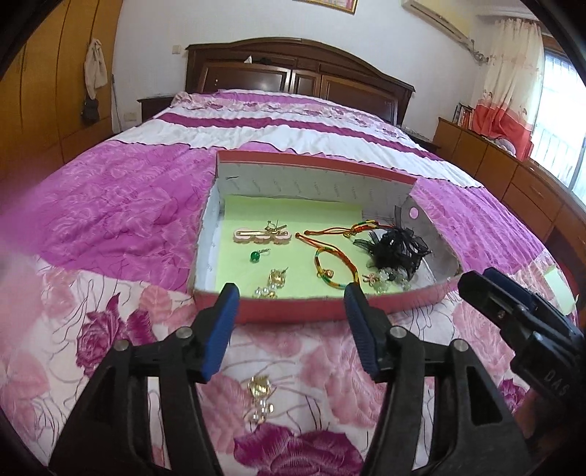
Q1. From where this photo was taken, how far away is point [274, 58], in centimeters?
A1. 143.5 cm

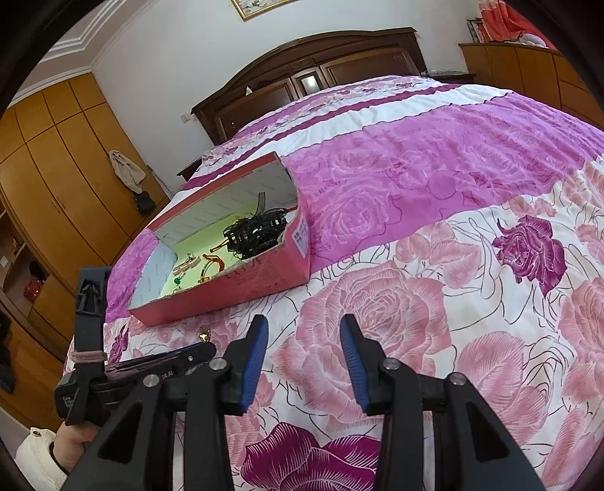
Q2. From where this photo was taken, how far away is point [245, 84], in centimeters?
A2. 147.4 cm

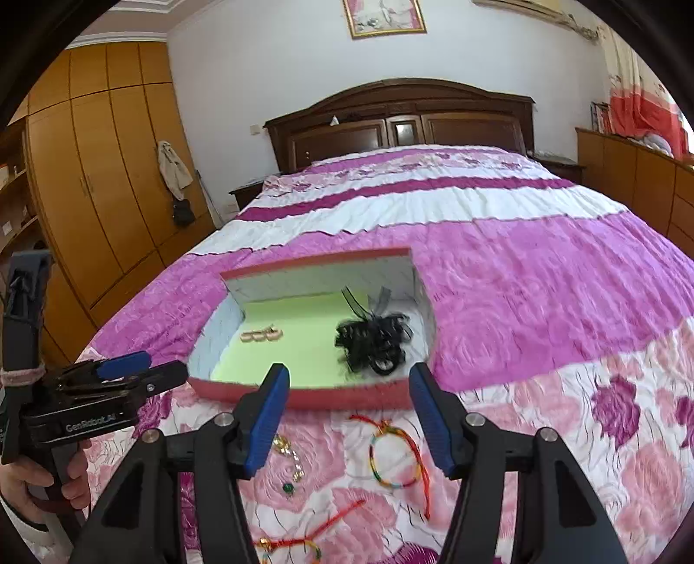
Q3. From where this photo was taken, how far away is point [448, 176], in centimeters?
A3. 89.1 cm

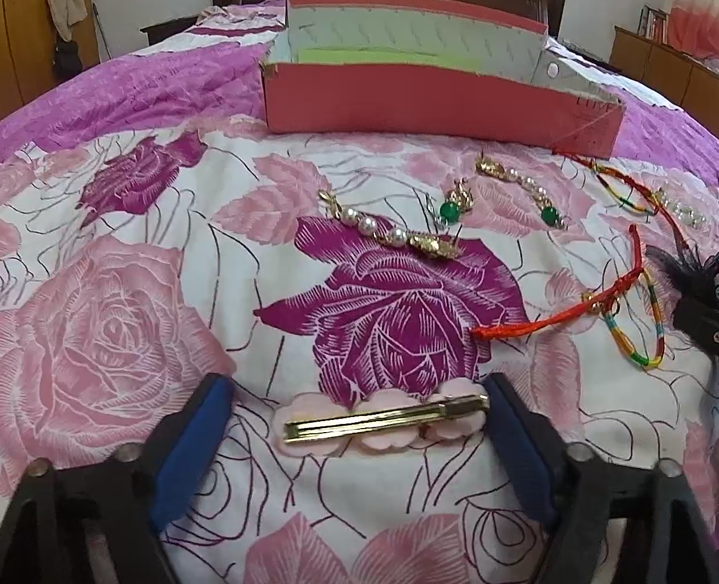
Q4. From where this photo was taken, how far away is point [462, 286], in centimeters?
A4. 12.6 cm

